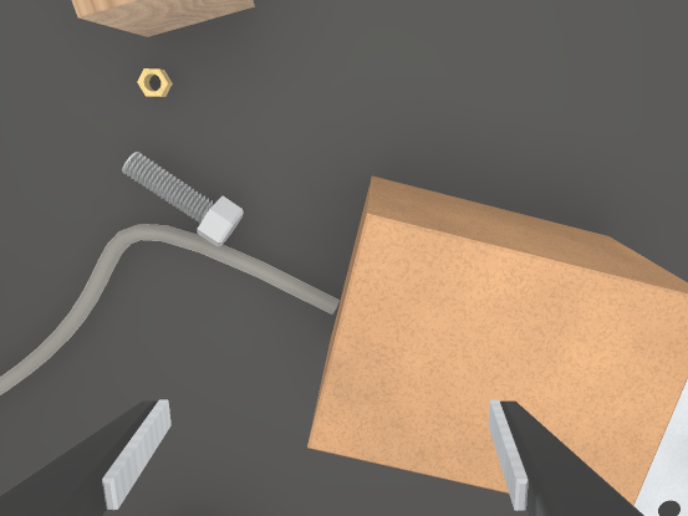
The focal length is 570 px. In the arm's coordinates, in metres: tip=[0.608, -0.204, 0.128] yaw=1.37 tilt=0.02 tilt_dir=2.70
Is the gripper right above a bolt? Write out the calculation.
Bolt: pixel (185, 199)
Spot straight below the gripper: (344, 324)
Error right in the image: about -0.062 m
Error up in the image: about 0.023 m
Image right, in the arm's axes = (cos(yaw), sin(yaw)) = (cos(1.37), sin(1.37)) = (0.199, 0.980)
Image up, in the arm's axes = (-sin(yaw), cos(yaw)) = (-0.980, 0.199)
Move = error right * image right + error up * image up = -0.062 * (0.199, 0.980) + 0.023 * (-0.980, 0.199) = (-0.035, -0.056) m
Goal = tip + move = (0.608, -0.204) + (-0.035, -0.056) = (0.573, -0.260) m
Length of the move = sqrt((-0.035)^2 + (-0.056)^2) = 0.066 m
Lined up (within 0.02 m)? 0.066 >= 0.02, so no
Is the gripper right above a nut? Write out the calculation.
Nut: pixel (146, 85)
Spot straight below the gripper: (344, 324)
Error right in the image: about -0.075 m
Error up in the image: about 0.063 m
Image right, in the arm's axes = (cos(yaw), sin(yaw)) = (cos(1.37), sin(1.37)) = (0.199, 0.980)
Image up, in the arm's axes = (-sin(yaw), cos(yaw)) = (-0.980, 0.199)
Move = error right * image right + error up * image up = -0.075 * (0.199, 0.980) + 0.063 * (-0.980, 0.199) = (-0.077, -0.061) m
Goal = tip + move = (0.608, -0.204) + (-0.077, -0.061) = (0.531, -0.265) m
Length of the move = sqrt((-0.077)^2 + (-0.061)^2) = 0.098 m
Lined up (within 0.02 m)? 0.098 >= 0.02, so no
